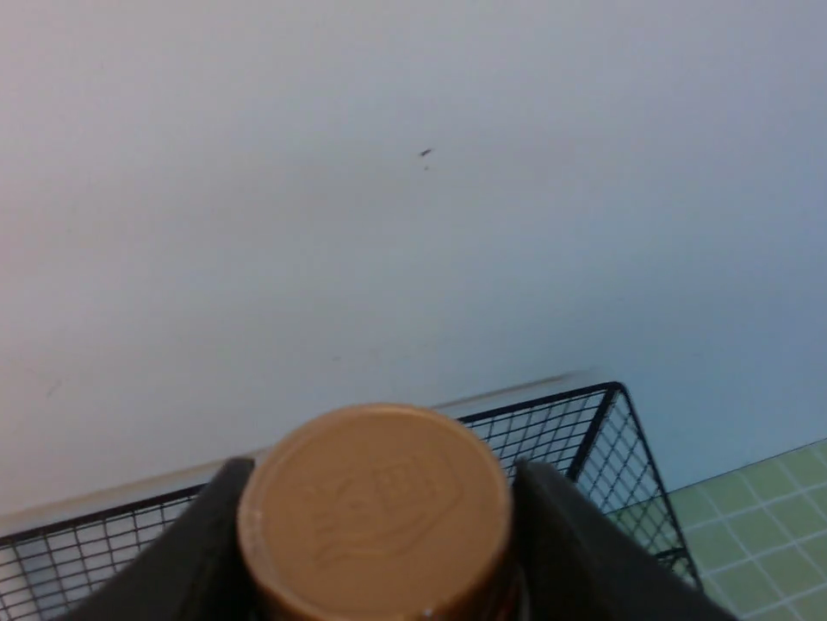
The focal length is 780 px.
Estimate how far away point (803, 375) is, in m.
0.635
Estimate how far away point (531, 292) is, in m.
0.407
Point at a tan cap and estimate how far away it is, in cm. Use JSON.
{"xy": [374, 507], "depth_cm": 9.2}
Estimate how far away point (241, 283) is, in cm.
31.8
